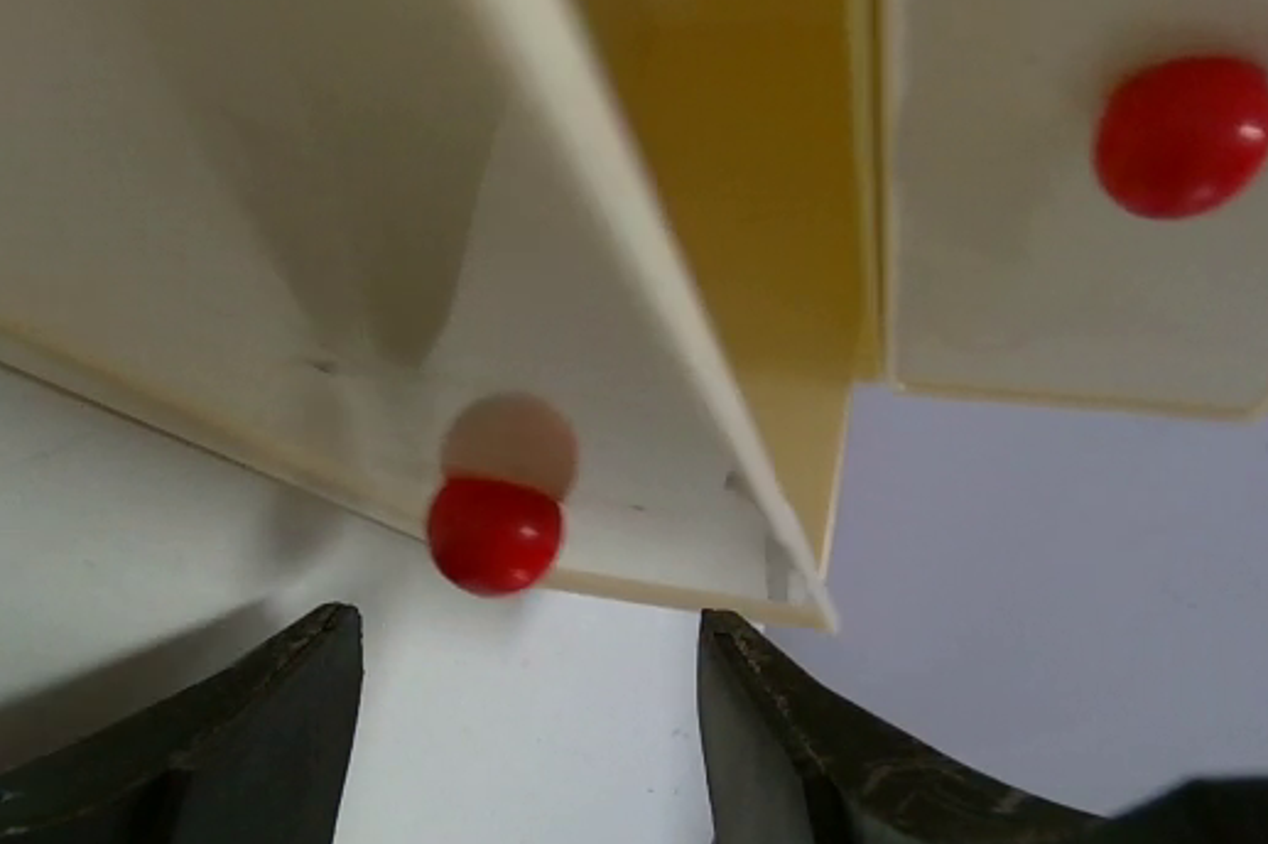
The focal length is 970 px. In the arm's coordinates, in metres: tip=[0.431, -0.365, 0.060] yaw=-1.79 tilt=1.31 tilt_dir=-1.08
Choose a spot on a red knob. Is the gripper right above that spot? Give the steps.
Red knob: at (1185, 131)
Going straight down, the gripper lands at: (313, 603)
Gap right in the picture ≈ -0.001 m
Gap up in the picture ≈ 0.067 m
Picture right, in the arm's axes = (cos(yaw), sin(yaw)) = (cos(-1.79), sin(-1.79)) = (-0.217, -0.976)
Picture up, in the arm's axes = (-sin(yaw), cos(yaw)) = (0.976, -0.217)
Move = gap right × picture right + gap up × picture up = -0.001 × (-0.217, -0.976) + 0.067 × (0.976, -0.217) = (0.066, -0.014) m
New position = tip + move = (0.431, -0.365) + (0.066, -0.014) = (0.497, -0.379) m
Distance to move = √(0.066² + (-0.014)²) = 0.067 m
Lined up (within 0.02 m)? 0.067 ≥ 0.02, so no
